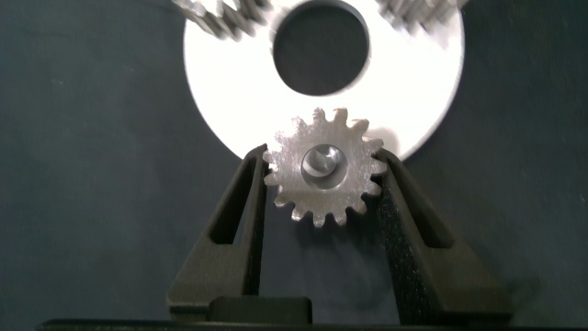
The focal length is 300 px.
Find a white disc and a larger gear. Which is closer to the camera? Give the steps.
White disc: at (399, 95), depth ≈ 15.0 cm
Larger gear: at (325, 188), depth ≈ 10.4 cm
Depths: 10.4 < 15.0
Closer: larger gear
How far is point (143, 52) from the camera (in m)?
0.161
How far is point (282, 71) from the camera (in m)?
0.155
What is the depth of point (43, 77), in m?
0.166
